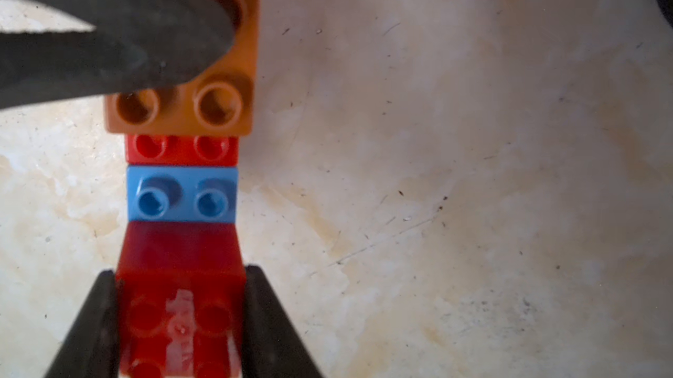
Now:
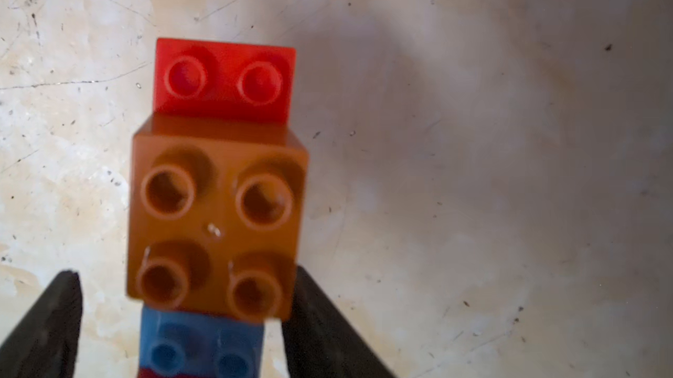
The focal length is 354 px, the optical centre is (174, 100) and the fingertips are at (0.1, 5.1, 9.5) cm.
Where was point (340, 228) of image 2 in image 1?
[299, 122]
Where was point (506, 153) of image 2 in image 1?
[453, 58]
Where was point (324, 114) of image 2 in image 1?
[294, 10]
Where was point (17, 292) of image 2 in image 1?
out of view
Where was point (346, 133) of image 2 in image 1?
[313, 31]
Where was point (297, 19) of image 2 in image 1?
out of view
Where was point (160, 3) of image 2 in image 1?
out of view
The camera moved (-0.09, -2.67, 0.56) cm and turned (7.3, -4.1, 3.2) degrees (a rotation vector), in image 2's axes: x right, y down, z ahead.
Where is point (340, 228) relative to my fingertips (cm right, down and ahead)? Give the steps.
In image 1: (299, 122)
Lens distortion: small, but non-square pixels can throw off triangulation
Estimated depth ~ 16.1 cm
Right of the camera ~ 7.5 cm
Down from the camera ~ 5.5 cm
Offset = (right, down, depth) - fingertips = (7.5, 5.5, 16.1) - (0.1, 5.1, 9.5) = (7.4, 0.4, 6.6) cm
Between the fingers? no
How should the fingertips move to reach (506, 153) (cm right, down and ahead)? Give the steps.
In image 1: (453, 58)
Lens distortion: small, but non-square pixels can throw off triangulation
Estimated depth ~ 15.0 cm
Right of the camera = (x - centre x) * depth / focal length = (506 - 174) * 15.0 / 354 = 14.1 cm
Down from the camera = (y - centre y) * depth / focal length = (153 - 100) * 15.0 / 354 = 2.2 cm
Offset = (right, down, depth) - fingertips = (14.1, 2.2, 15.0) - (0.1, 5.1, 9.5) = (14.0, -2.9, 5.5) cm
Between the fingers? no
